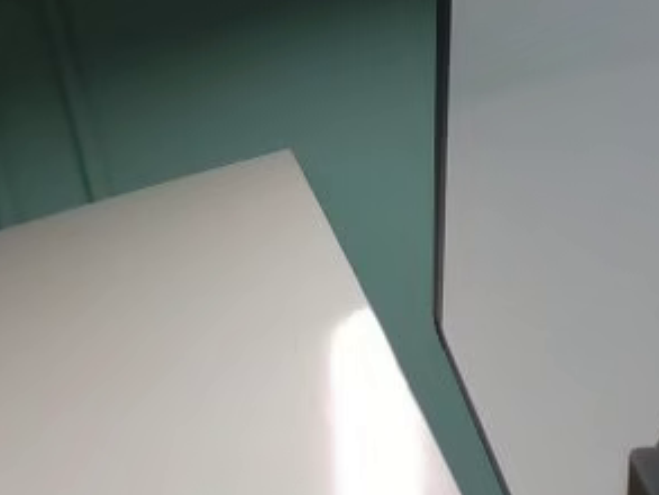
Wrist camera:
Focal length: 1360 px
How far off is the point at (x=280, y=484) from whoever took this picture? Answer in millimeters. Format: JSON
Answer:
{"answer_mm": 1506}
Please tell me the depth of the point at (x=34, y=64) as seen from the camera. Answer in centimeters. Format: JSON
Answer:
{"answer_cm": 211.8}
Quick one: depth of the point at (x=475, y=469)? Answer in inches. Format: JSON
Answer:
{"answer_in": 62.1}
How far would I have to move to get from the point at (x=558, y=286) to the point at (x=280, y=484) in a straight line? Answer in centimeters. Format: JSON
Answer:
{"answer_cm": 90.7}
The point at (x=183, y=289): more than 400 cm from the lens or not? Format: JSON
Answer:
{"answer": false}
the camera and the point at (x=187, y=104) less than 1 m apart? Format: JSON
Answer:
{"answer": false}
